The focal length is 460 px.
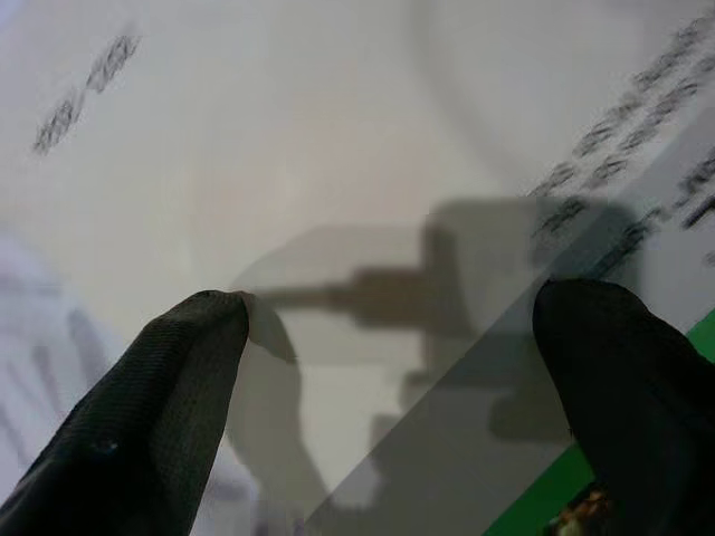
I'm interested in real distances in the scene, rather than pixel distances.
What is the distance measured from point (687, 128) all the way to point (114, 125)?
130mm

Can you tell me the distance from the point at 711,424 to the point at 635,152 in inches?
2.30

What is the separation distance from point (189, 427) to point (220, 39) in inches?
3.48

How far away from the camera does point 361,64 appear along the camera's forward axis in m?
0.103

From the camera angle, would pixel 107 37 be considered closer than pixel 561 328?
No

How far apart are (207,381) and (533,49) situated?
93 millimetres

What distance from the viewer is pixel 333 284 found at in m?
0.105

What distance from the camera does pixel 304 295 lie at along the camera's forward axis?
10.6 centimetres

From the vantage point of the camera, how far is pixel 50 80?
11.8cm

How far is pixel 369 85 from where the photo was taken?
0.338 feet

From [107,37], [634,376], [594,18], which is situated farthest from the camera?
[107,37]

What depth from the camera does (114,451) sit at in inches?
2.21

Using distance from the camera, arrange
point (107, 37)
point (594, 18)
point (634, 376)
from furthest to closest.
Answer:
point (107, 37) → point (594, 18) → point (634, 376)

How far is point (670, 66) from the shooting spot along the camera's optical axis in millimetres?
89

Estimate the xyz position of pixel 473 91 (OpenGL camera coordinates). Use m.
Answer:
(0.025, 0.038, -0.097)

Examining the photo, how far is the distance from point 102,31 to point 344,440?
0.391 ft

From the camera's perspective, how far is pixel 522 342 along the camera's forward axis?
0.099 metres

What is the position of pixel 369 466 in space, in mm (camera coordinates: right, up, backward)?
(2, -47, -105)

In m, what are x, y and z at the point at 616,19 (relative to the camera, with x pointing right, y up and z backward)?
(0.053, 0.051, -0.091)

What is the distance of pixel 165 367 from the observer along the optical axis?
6.7 cm

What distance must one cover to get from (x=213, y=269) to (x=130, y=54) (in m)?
0.058
